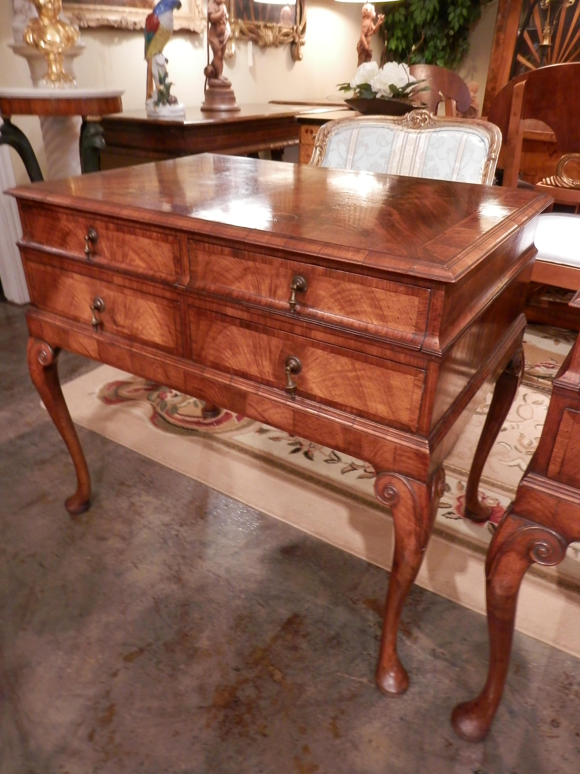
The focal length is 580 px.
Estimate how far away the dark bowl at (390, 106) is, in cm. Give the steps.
Opposite edges: (347, 104), (425, 107)
True size ≈ 37.3 cm
Size in pixels = sqrt((425 - 347)^2 + (107 - 104)^2) = 78 px
Distance = focal length * true size / size in pixels = 580 * 37.3 / 78 = 277.4 cm
